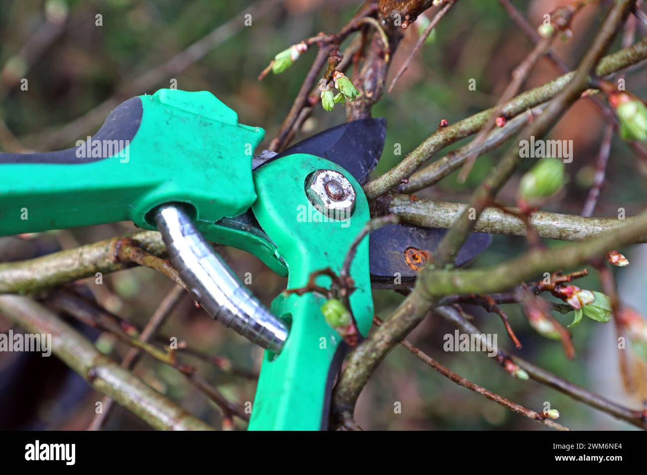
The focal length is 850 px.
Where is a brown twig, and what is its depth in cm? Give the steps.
Location: (137, 343)
Opposite edges: (57, 294), (248, 416)
Apparent size = sqrt((248 - 57)^2 + (416 - 294)^2) = 227 px
True size: about 7.9 cm
Depth = focal length * true size / apparent size = 850 * 7.9 / 227 = 29.6 cm
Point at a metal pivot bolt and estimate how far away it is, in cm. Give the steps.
Location: (330, 193)
Opposite edges: (310, 173), (350, 213)
Apparent size = sqrt((350 - 310)^2 + (213 - 173)^2) = 57 px
True size: about 1.5 cm
Depth = focal length * true size / apparent size = 850 * 1.5 / 57 = 22.4 cm
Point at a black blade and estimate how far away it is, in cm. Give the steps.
Location: (411, 253)
Opposite edges: (370, 260), (490, 238)
Apparent size = sqrt((490 - 370)^2 + (260 - 238)^2) = 122 px
True size: about 3.4 cm
Depth = focal length * true size / apparent size = 850 * 3.4 / 122 = 23.7 cm
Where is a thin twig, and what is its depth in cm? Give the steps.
Location: (476, 386)
Opposite edges: (373, 320), (569, 429)
Apparent size = sqrt((569 - 373)^2 + (429 - 320)^2) = 224 px
True size: about 5.9 cm
Depth = focal length * true size / apparent size = 850 * 5.9 / 224 = 22.4 cm
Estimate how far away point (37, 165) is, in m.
0.20
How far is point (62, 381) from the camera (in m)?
0.40
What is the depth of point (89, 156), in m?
0.21
